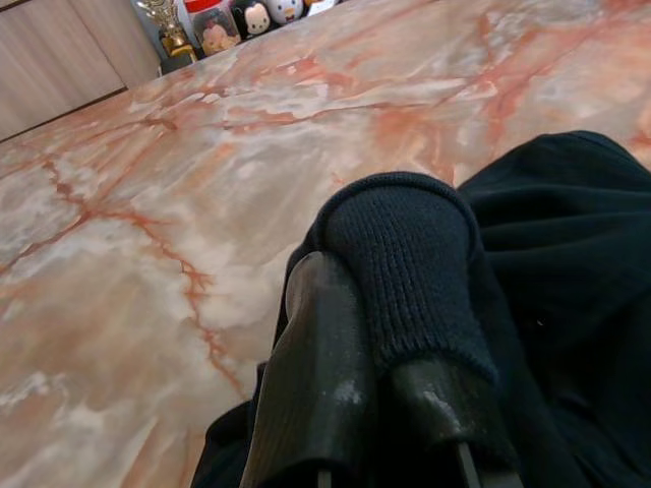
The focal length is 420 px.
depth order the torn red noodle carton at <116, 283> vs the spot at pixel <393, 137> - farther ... Not in view.
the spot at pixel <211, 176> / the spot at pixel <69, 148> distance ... 29.5 cm.
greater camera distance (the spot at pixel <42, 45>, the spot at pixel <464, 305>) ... The spot at pixel <42, 45>.
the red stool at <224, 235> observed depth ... Not in view.
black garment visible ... Yes.
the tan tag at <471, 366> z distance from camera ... Not in this picture.
